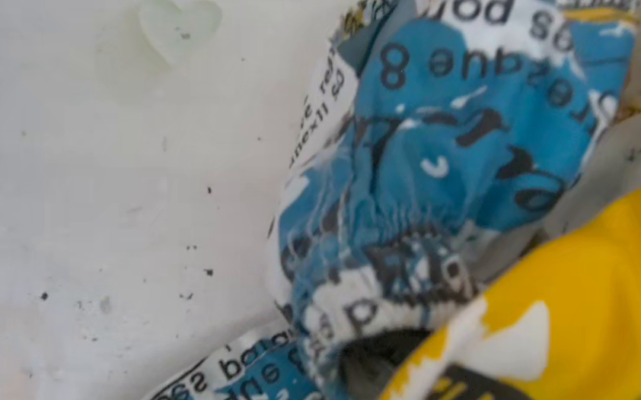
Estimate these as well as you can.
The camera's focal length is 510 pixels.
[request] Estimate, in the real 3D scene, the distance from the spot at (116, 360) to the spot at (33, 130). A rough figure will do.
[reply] 88 mm
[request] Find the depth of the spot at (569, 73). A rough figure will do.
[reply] 106 mm
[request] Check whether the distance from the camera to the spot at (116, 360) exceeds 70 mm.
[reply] yes
